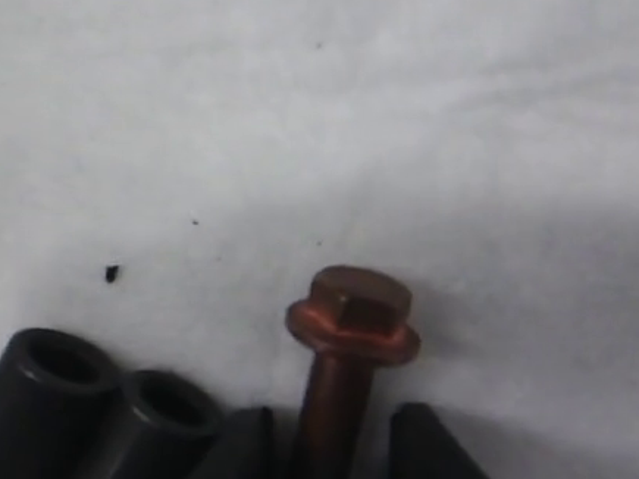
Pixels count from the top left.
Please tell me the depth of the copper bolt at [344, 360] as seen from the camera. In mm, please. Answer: approx. 101 millimeters
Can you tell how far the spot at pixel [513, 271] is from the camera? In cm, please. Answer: approx. 11.6 centimeters
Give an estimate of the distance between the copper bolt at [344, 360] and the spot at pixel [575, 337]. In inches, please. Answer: approx. 1.6 inches
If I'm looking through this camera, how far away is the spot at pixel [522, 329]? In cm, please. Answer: approx. 11.7 centimeters
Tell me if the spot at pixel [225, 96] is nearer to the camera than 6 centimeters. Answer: no
